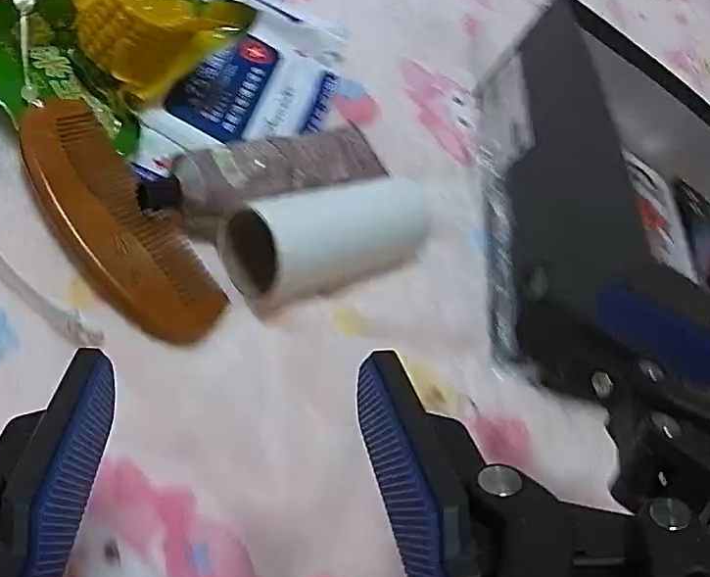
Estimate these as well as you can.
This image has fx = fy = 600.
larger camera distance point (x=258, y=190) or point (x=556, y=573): Point (x=258, y=190)
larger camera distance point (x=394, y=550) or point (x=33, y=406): Point (x=394, y=550)
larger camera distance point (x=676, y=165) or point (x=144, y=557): Point (x=676, y=165)
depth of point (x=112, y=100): 0.254 m
